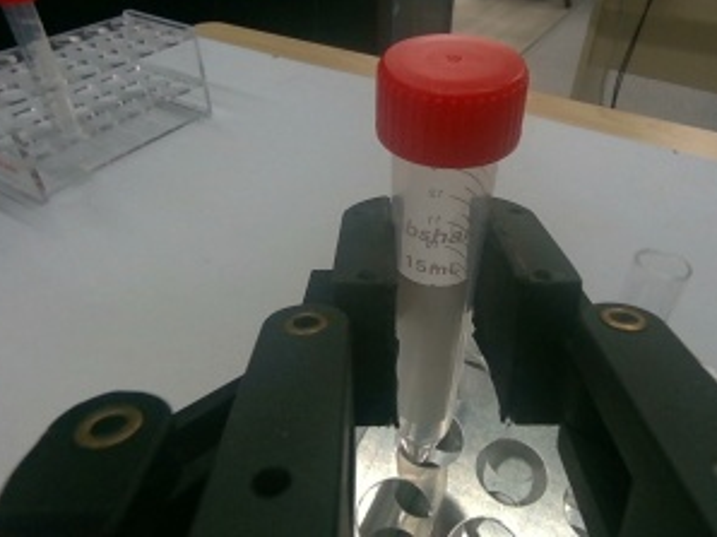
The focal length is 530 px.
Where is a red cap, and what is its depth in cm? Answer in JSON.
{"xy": [480, 90], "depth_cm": 6.2}
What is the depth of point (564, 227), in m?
0.34
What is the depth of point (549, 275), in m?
0.08
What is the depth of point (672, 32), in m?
1.34
